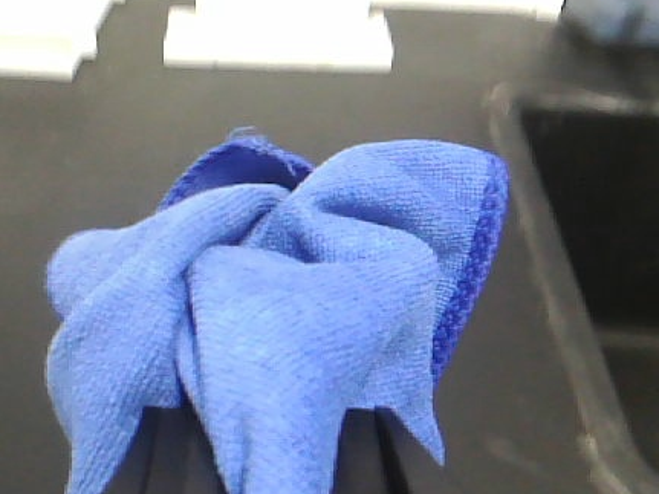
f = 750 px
- Not the pixel distance, the real one: how far is the surface at (188, 422) from the sink at pixel (555, 318) (centimeters)? Round it. Return JSON.
- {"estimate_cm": 41}
- Point to the bunched blue cloth. Return JSON.
- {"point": [282, 302]}
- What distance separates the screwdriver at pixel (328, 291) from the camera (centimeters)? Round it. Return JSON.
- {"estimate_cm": null}
